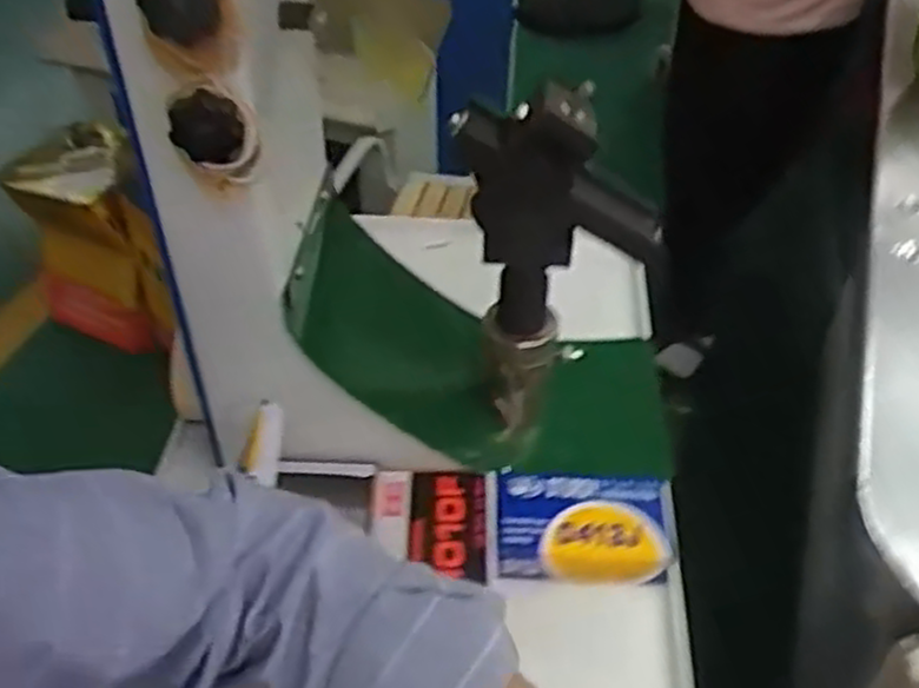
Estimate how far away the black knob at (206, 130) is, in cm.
44.9
